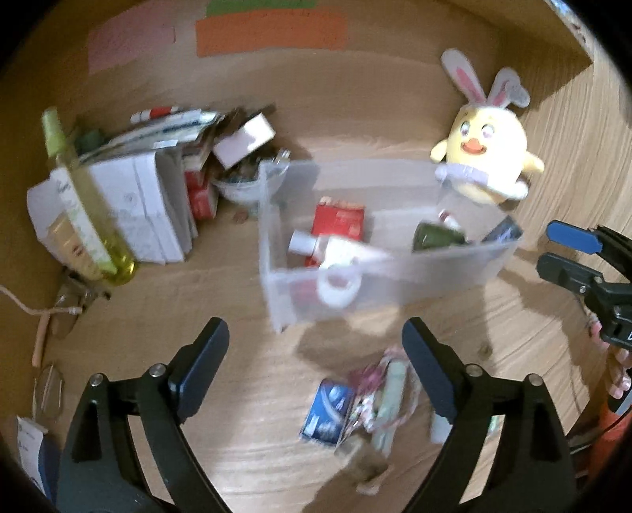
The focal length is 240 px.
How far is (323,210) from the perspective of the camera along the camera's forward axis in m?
0.268

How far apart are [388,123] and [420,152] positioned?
9.5 cm

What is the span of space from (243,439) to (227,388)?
4.4cm

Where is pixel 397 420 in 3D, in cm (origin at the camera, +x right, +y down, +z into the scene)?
(6.1, 12.3, 14.2)

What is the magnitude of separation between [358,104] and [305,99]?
85 mm

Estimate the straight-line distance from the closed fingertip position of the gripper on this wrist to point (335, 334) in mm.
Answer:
79

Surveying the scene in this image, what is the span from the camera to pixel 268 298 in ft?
0.521

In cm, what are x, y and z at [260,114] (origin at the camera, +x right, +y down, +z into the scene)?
(-6.6, -16.7, 24.9)

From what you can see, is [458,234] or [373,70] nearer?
[458,234]

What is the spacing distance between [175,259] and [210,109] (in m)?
0.215

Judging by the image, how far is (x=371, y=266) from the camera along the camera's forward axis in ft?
0.510

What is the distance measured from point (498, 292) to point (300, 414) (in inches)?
9.98

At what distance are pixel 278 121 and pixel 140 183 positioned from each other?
223mm

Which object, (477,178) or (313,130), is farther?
(313,130)

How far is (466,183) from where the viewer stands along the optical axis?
31.8 centimetres

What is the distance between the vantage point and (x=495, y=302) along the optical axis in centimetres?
21.8

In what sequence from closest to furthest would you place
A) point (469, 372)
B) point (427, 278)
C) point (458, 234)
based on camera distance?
point (469, 372)
point (427, 278)
point (458, 234)

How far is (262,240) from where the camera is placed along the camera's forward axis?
16.4 cm

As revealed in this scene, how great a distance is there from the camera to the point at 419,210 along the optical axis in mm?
330

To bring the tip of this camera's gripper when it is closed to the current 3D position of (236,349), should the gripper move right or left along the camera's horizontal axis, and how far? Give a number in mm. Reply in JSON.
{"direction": "left", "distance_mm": 67}

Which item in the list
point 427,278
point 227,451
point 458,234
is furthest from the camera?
point 458,234

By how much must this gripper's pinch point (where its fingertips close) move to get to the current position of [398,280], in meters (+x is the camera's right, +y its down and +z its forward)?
(0.064, -0.015, 0.049)

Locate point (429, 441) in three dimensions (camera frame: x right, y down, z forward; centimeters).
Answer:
(8.8, 14.3, 12.9)

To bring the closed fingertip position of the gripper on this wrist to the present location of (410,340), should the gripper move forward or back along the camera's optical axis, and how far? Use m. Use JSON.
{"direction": "back", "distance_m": 0.030}

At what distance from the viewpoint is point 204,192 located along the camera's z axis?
26.1 cm

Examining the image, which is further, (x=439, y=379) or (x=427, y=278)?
(x=427, y=278)

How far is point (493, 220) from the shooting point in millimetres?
225
